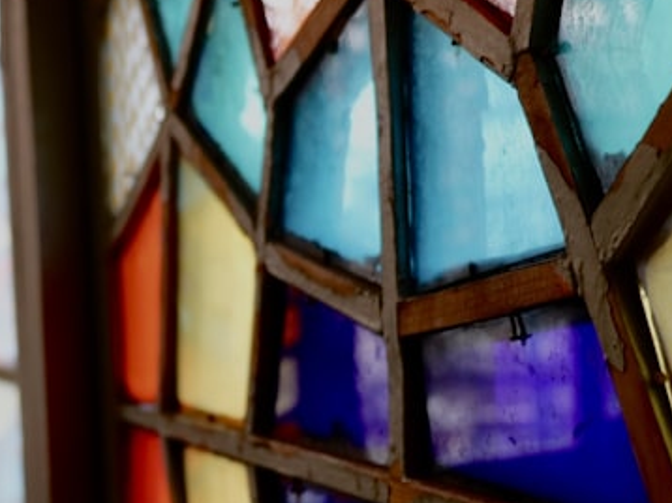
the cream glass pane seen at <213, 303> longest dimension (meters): 0.148
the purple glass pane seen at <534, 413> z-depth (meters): 0.943
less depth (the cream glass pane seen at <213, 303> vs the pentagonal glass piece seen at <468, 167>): pentagonal glass piece
